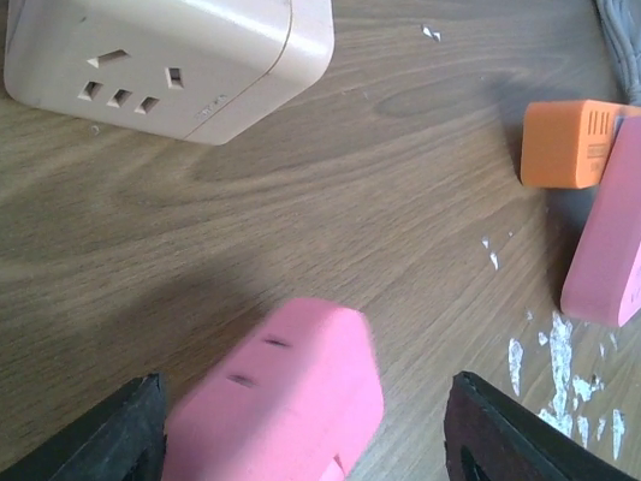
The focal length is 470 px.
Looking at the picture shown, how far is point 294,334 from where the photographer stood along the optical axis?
4.66 inches

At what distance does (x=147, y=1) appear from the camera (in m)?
0.077

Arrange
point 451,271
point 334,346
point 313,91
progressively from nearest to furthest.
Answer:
point 334,346 → point 313,91 → point 451,271

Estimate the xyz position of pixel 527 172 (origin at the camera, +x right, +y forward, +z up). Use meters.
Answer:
(0.120, 0.278, 0.040)

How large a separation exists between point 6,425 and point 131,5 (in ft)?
0.288

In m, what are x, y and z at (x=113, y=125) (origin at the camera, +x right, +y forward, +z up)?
(-0.056, 0.124, 0.031)

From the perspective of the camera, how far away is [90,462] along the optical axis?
69 millimetres

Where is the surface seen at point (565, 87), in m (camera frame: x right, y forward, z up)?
(0.194, 0.377, 0.121)

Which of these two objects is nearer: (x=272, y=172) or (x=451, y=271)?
(x=272, y=172)

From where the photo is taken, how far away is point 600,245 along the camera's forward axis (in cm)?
27.4

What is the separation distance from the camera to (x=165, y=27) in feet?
0.270

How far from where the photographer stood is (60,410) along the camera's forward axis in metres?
0.104

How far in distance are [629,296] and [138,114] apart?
27.4 centimetres

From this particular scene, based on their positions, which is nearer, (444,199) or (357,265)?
(357,265)

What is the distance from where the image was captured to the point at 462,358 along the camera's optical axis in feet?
0.690

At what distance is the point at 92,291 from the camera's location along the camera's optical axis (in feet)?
0.370

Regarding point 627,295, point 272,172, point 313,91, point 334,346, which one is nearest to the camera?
point 334,346

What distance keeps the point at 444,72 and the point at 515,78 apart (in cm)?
8.9

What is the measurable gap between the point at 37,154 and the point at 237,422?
79mm

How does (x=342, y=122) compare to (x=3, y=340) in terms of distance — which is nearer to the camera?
(x=3, y=340)

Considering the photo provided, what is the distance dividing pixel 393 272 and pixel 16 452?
0.137 metres

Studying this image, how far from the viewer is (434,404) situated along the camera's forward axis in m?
0.192

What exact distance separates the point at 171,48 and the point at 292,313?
70mm
